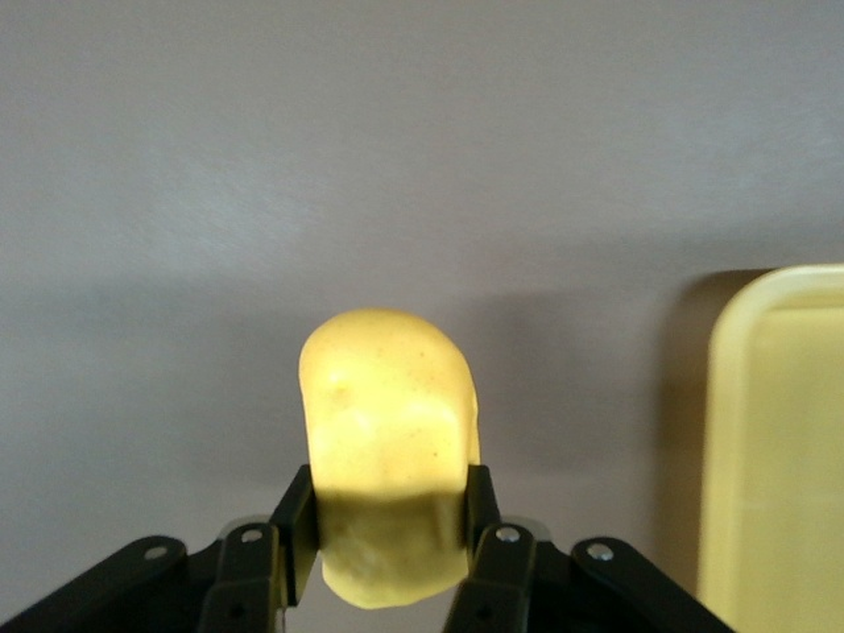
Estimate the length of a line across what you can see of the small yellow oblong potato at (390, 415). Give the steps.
True size ≈ 8.5 cm
Endpoints: (378, 309), (413, 601)
Size in pixels = √((413 − 378)² + (601 − 309)²) = 294 px
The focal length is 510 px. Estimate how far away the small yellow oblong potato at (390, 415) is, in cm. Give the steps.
Depth = focal length × true size ÷ size in pixels = 510 × 8.5 ÷ 294 = 14.7 cm
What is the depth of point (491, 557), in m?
0.11
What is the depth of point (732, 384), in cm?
24.1
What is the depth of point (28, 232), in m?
0.27
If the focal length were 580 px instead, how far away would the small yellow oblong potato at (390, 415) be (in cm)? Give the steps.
Depth = focal length × true size ÷ size in pixels = 580 × 8.5 ÷ 294 = 16.8 cm
